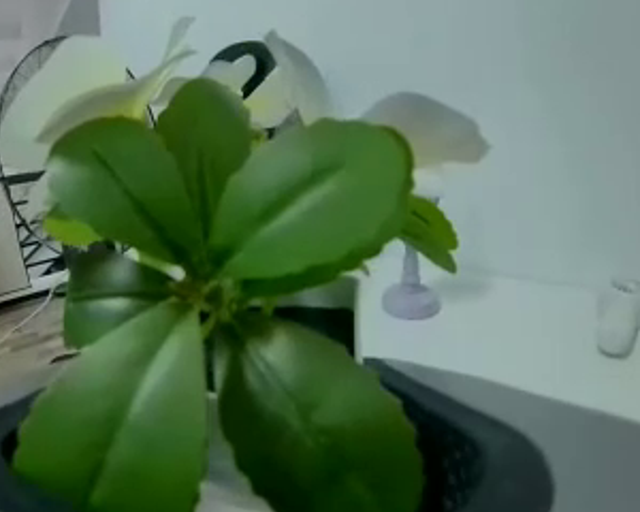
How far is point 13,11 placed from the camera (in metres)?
2.00

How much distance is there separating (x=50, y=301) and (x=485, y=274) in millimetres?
2578

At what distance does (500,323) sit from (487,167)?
0.22 meters

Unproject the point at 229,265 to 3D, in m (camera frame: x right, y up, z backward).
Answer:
(-0.022, -0.003, -0.078)

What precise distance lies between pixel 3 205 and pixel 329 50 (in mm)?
2409

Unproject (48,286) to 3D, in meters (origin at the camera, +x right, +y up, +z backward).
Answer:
(-2.075, -0.339, -1.970)

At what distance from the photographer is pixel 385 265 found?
0.57 metres

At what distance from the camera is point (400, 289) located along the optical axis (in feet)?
1.43

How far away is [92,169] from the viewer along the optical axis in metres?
0.07

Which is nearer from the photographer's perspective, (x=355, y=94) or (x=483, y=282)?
(x=483, y=282)

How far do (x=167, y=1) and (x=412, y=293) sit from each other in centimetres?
110.1

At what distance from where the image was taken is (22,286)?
1.75 metres

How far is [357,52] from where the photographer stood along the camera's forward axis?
50.4 cm

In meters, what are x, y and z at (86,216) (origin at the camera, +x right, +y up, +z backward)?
(-0.060, 0.008, -0.068)

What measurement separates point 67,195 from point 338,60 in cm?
58.6

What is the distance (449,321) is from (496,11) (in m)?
0.42

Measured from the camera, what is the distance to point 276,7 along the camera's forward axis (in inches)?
21.89

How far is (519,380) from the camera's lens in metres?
0.29

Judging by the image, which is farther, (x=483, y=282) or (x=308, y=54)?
(x=308, y=54)

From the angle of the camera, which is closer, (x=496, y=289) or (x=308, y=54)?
(x=496, y=289)

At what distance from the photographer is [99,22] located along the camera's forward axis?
1.13 m
